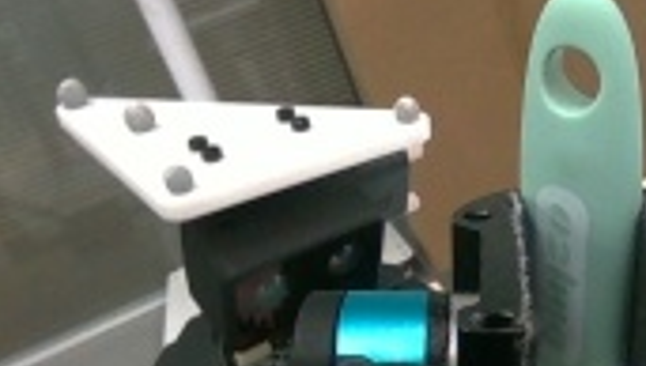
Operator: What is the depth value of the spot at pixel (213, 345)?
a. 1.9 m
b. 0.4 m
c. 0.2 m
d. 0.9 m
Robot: c
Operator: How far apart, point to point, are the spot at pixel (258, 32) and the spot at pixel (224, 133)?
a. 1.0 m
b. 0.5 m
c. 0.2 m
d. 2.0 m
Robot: d
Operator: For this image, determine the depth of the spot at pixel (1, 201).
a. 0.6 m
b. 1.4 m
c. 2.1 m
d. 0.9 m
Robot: c
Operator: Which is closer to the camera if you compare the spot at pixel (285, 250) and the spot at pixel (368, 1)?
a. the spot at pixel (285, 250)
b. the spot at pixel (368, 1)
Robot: a
